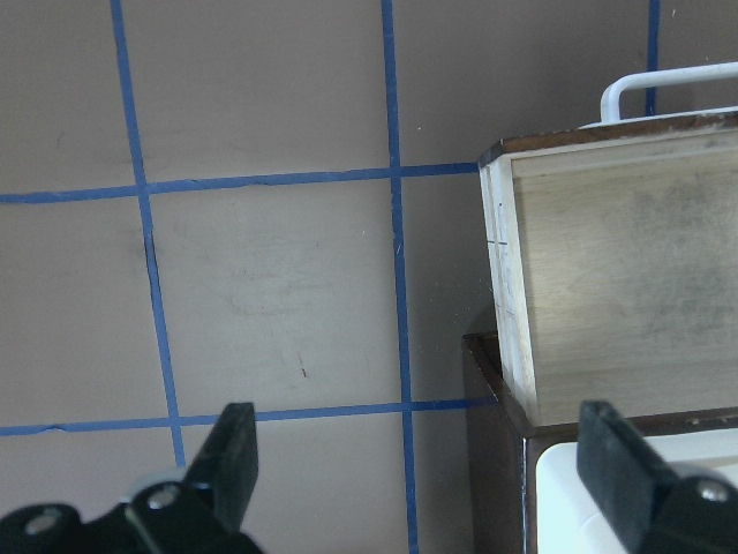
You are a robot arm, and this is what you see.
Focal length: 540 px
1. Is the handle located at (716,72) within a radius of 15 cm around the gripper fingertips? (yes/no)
No
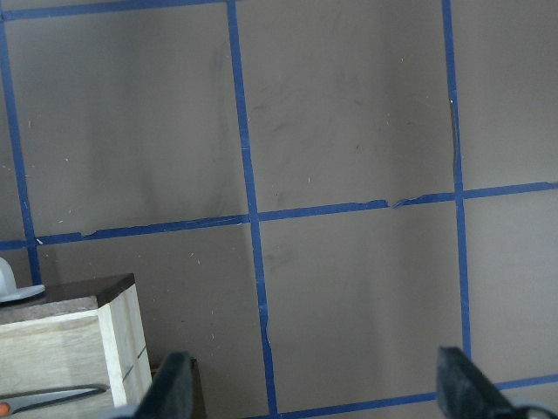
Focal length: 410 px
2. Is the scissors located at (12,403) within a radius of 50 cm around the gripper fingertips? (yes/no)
Yes
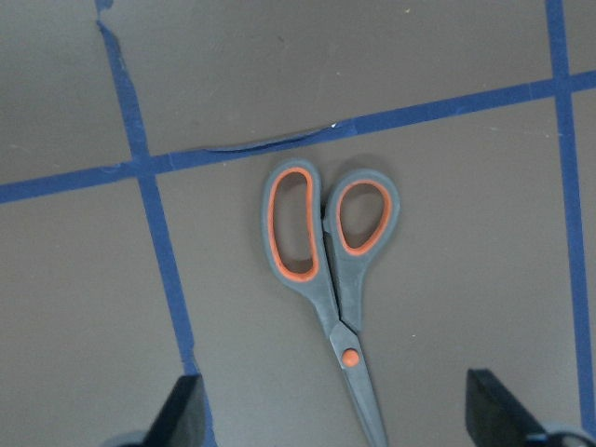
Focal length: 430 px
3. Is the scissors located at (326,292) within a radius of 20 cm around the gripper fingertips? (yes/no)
Yes
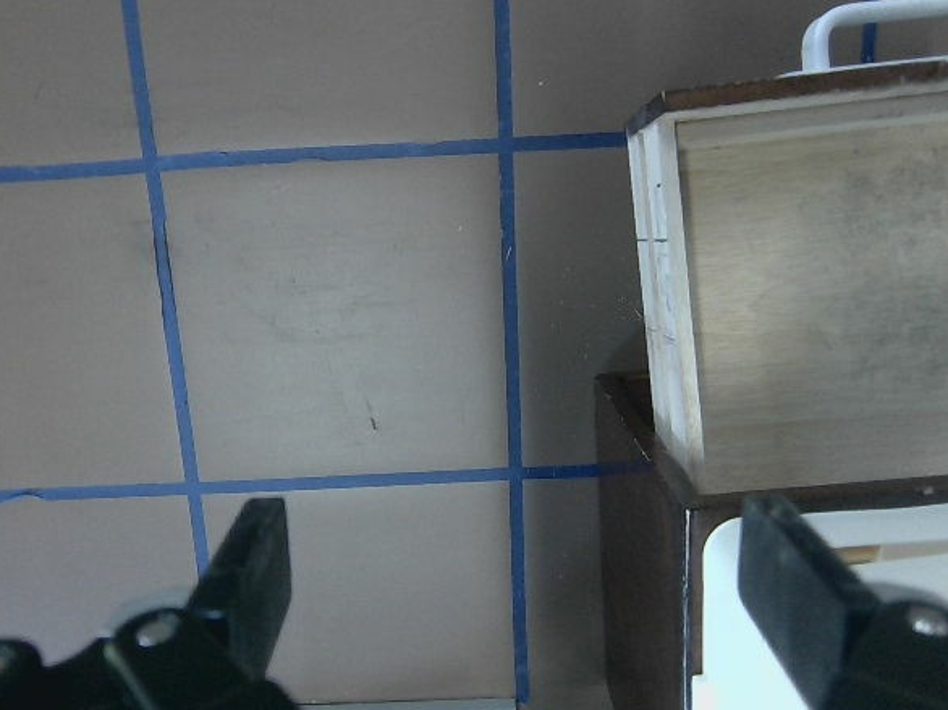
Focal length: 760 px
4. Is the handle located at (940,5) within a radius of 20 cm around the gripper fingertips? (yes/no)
No
